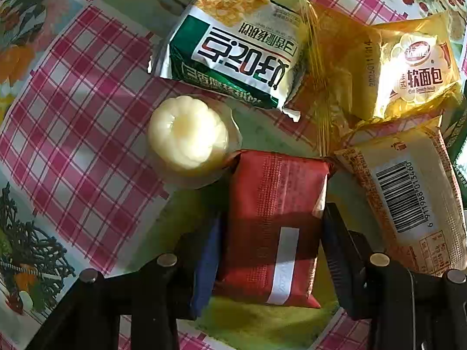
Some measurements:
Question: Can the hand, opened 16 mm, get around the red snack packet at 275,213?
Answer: Nope.

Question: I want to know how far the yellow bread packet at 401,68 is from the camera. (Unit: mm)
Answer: Approximately 113 mm.

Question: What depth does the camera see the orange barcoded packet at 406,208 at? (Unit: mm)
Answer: Approximately 111 mm.

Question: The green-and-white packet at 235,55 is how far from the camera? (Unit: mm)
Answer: Approximately 114 mm.

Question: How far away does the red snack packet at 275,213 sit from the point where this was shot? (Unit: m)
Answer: Approximately 0.107 m.

